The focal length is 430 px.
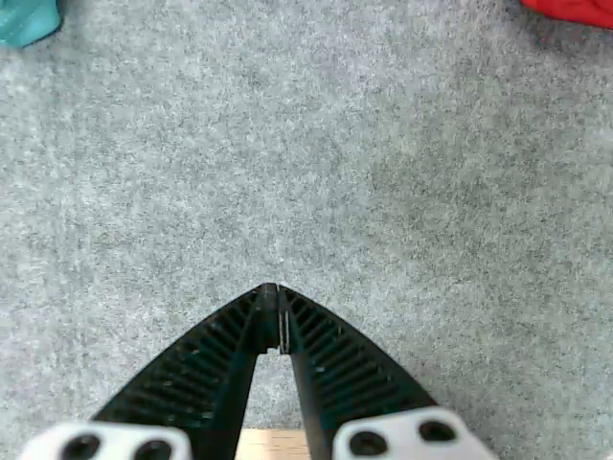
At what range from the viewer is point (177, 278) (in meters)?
0.210

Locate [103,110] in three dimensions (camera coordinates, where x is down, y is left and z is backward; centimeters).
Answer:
(-5.3, 8.9, -20.4)

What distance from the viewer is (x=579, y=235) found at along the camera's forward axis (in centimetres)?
20.9

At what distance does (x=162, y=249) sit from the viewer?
8.22 inches

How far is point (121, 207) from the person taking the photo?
207 mm

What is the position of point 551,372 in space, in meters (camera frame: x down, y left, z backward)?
(0.072, -0.125, -0.214)

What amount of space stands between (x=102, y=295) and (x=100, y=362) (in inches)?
1.31

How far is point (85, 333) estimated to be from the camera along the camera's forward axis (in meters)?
0.212

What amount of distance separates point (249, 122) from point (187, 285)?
3.28 inches

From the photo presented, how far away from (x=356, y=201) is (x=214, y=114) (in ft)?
0.259

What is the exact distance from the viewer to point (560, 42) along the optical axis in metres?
0.203

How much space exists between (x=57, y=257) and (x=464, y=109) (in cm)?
20.5

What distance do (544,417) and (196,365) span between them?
0.198m

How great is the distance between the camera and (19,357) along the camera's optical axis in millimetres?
213

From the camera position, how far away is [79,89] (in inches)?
8.00

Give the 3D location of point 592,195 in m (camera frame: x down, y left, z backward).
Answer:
(-0.014, -0.142, -0.208)

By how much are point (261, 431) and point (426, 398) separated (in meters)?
0.153

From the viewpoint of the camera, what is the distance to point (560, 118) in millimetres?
206
